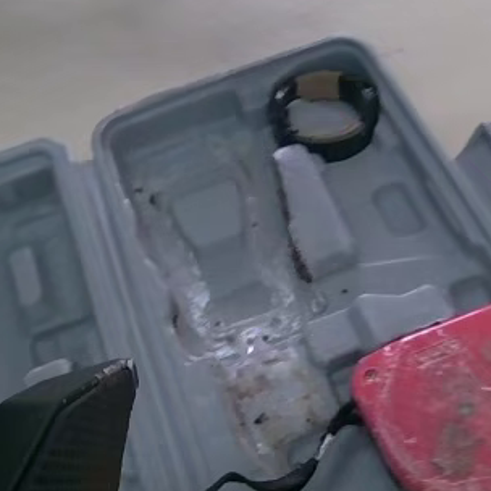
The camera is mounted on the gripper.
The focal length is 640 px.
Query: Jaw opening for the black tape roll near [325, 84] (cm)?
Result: 4.4 centimeters.
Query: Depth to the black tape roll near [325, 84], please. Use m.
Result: 0.269 meters.
